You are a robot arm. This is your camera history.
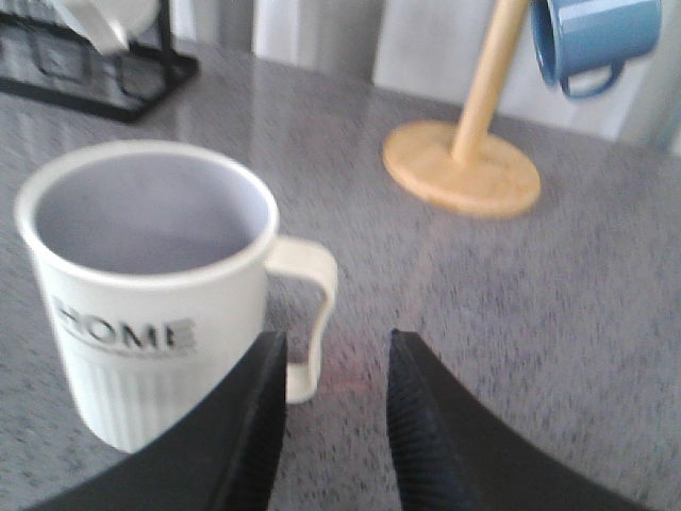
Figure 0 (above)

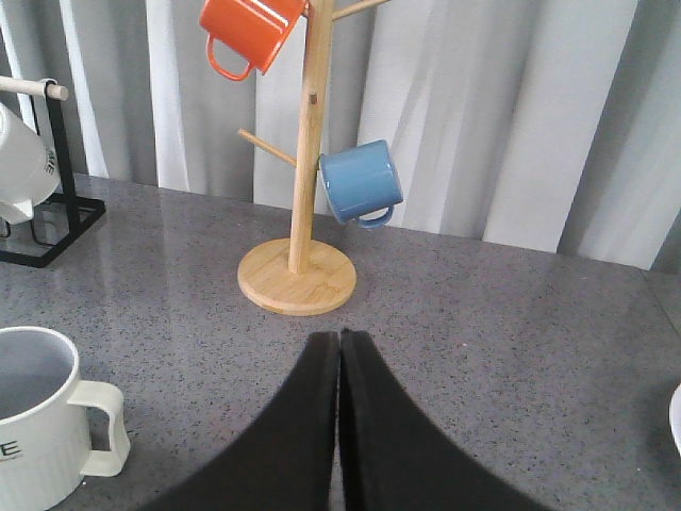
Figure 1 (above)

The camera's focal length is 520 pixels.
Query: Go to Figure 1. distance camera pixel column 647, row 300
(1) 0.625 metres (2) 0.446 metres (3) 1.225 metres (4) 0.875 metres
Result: 1
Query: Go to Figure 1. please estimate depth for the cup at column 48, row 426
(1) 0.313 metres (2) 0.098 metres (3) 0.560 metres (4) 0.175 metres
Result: 1
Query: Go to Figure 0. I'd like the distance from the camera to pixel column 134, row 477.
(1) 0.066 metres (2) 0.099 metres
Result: 1
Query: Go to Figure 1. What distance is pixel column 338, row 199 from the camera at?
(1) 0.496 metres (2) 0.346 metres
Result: 1
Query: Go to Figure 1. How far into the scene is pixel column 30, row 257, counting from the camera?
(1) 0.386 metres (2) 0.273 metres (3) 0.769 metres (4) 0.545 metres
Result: 4
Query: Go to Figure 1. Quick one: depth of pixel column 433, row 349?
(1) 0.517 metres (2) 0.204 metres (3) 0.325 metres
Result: 1
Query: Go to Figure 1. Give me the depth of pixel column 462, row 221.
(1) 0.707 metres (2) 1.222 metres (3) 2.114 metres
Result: 1
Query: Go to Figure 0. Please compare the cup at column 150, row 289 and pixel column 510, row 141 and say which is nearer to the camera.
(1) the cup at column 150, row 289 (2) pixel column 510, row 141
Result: 1
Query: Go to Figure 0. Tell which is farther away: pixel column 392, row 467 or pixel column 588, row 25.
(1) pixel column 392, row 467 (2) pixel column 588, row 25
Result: 2
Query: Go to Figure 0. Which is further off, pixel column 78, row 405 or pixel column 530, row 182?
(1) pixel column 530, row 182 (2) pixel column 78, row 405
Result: 1
